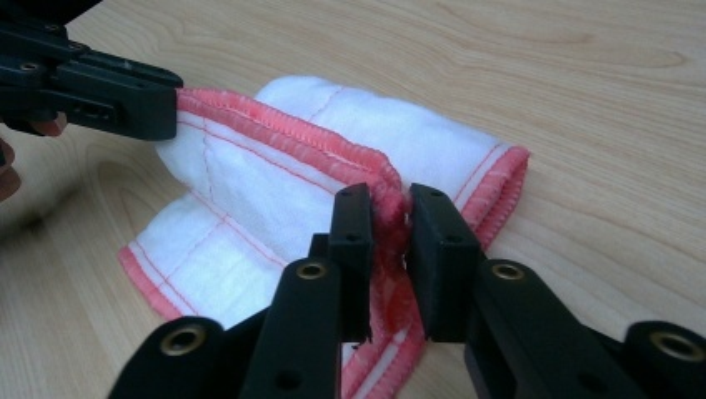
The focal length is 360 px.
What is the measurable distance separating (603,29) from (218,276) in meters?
0.23

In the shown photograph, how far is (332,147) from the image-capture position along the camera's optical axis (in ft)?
0.35

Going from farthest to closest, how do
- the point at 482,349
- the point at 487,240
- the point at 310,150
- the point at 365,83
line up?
the point at 365,83, the point at 487,240, the point at 310,150, the point at 482,349

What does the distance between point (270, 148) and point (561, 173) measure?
11.9 cm

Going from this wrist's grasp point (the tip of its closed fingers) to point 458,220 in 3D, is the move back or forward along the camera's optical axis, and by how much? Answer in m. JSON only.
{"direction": "back", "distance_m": 0.031}

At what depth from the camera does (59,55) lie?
0.508 ft

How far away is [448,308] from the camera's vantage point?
0.242 feet

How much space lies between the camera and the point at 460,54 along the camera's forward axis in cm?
20.8

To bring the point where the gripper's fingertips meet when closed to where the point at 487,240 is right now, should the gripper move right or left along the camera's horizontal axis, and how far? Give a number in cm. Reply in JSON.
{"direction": "right", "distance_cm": 4.3}

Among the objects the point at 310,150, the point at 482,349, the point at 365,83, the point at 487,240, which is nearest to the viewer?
the point at 482,349

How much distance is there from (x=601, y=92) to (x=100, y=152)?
302mm

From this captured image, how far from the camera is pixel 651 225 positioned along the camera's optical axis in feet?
0.43

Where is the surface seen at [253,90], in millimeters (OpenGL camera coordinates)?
(-65, 72, -240)

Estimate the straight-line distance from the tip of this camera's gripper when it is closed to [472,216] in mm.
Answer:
38

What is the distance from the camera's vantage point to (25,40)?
0.501 ft

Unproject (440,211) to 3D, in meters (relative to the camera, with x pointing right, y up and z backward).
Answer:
(0.021, -0.003, -0.085)

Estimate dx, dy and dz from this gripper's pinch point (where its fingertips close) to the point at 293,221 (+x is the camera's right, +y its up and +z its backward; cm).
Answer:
(-2.7, -0.1, -0.1)

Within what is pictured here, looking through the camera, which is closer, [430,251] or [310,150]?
[430,251]

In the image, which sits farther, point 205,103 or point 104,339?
point 104,339

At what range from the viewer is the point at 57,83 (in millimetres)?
137

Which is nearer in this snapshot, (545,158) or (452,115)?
(545,158)

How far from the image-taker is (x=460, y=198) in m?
0.13

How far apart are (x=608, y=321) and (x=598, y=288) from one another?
1.1 cm

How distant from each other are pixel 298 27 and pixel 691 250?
0.855ft

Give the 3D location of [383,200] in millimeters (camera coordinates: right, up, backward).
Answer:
(8, 0, -95)

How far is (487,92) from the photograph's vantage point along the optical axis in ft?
0.61

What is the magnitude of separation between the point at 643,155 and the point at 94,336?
0.25 m
